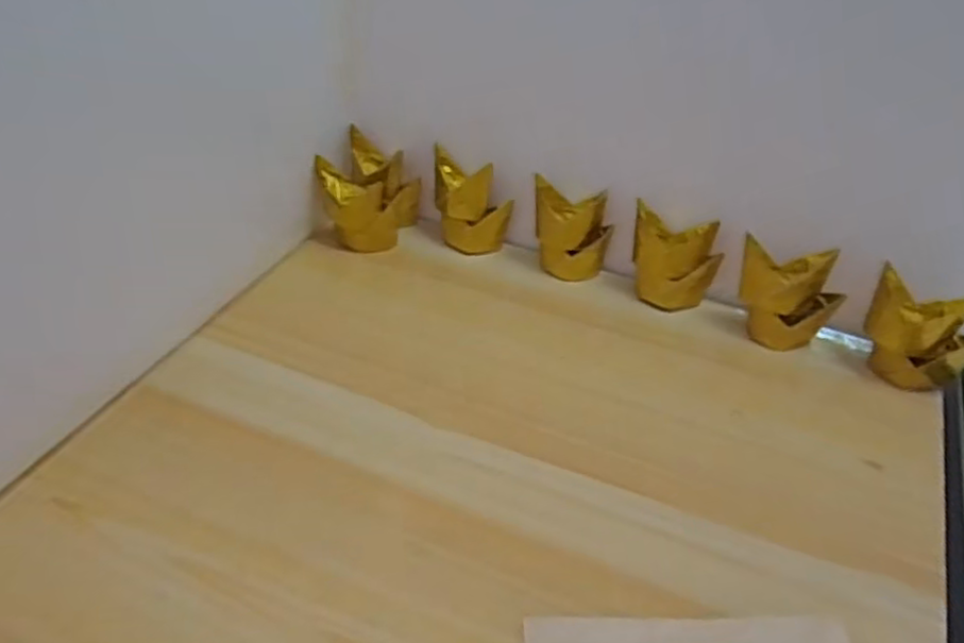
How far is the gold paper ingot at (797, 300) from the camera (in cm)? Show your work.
Opposite edges: (753, 236), (753, 342)
True size ≈ 7.1 cm
Size in the image = 342 - 236 = 106 px
Focal length ≈ 740 px
Depth = focal length · true size / size in the image = 740 · 7.1 / 106 = 49.6 cm
